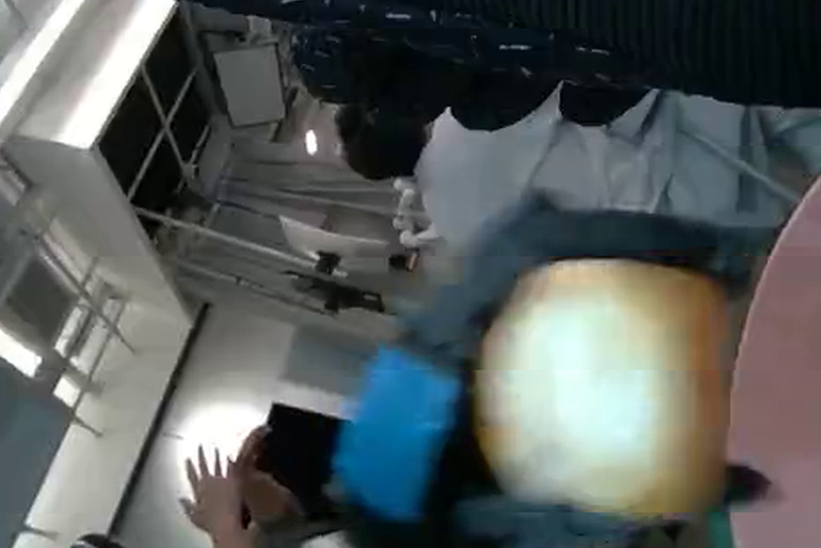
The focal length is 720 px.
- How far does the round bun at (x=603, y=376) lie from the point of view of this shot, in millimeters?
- 138 mm
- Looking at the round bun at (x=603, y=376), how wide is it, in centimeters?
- 5.0 cm
